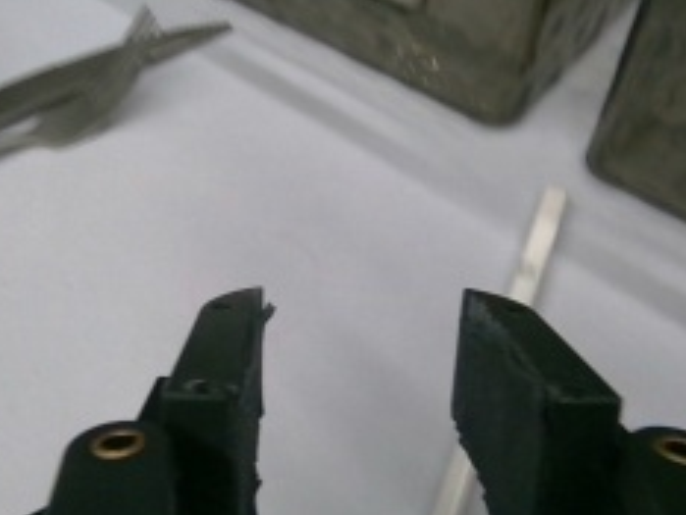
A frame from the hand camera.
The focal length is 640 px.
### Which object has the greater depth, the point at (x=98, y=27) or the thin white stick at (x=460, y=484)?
The point at (x=98, y=27)

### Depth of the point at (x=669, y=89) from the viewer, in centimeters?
17.0 centimeters

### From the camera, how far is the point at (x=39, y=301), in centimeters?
19.5 centimeters

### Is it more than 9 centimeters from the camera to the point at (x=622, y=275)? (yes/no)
Yes

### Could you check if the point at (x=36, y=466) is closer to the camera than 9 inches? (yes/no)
Yes

